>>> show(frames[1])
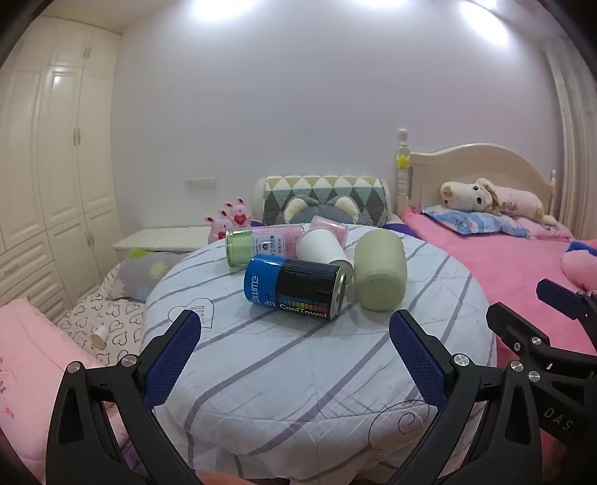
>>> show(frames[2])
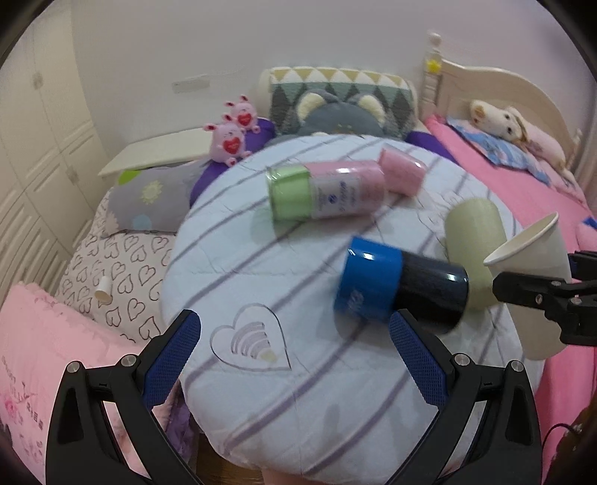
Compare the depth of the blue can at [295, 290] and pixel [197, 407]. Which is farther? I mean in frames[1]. The blue can at [295, 290]
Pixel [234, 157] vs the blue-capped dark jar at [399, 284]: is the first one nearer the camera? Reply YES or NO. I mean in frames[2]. NO
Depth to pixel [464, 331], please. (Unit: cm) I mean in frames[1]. 19.6cm
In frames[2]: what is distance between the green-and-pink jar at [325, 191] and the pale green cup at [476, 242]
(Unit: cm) 16.4cm
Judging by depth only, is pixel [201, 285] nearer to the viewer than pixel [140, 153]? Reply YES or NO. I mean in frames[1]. YES
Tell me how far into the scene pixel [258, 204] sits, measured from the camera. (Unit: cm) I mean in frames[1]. 123.4cm
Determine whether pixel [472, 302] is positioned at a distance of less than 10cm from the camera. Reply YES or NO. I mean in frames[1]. NO
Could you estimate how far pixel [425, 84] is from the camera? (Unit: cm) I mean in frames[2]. 81.7cm
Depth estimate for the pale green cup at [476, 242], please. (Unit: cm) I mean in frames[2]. 17.0cm
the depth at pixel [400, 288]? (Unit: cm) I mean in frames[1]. 24.2cm
